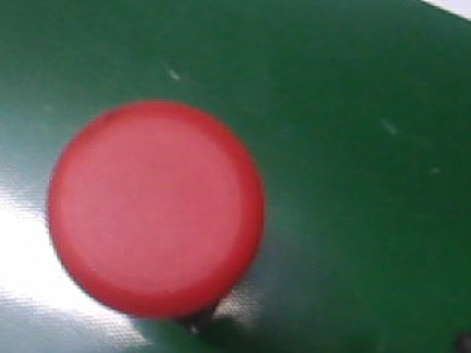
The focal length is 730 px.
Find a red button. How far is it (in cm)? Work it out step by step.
Location: (154, 196)
Opposite edges: (156, 100), (156, 316)
Apparent size = 316 - 100 = 216 px
Real size ≈ 3.1 cm
Distance = focal length × real size / apparent size = 730 × 3.1 / 216 = 10.5 cm
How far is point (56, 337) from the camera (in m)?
0.19
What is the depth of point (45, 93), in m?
0.21
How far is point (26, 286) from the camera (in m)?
0.20
